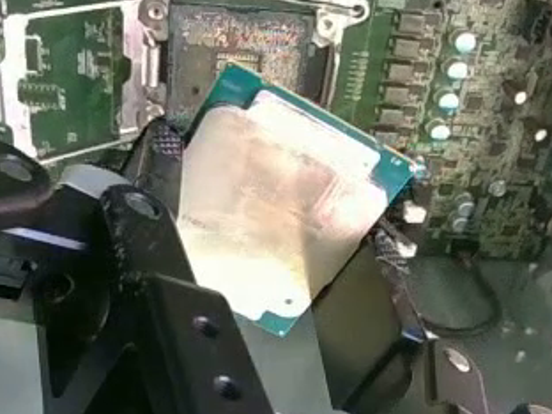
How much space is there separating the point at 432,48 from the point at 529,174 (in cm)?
8.2

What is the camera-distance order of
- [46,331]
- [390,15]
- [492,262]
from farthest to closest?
[492,262], [390,15], [46,331]

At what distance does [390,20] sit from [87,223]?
0.219 meters

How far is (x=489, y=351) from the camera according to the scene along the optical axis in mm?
310

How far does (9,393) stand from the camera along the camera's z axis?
24.6 cm

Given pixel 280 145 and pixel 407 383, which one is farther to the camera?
pixel 280 145

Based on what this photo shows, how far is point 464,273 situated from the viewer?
1.164 ft

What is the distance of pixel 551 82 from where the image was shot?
31.7 cm

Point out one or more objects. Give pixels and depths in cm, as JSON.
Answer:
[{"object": "cpu", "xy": [271, 211], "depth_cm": 14.5}]

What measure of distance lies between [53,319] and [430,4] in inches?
9.32

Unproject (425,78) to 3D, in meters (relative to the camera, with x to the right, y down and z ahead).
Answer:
(0.064, -0.055, 0.312)

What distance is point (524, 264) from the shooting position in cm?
36.5

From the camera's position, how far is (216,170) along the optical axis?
14.0 centimetres

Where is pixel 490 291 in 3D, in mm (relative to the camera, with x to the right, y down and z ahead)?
(102, 41, 342)

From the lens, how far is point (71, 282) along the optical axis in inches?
4.12

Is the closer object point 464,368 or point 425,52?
point 464,368

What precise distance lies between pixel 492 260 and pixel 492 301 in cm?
3.5

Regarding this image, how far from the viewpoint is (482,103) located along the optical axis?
31.9 cm
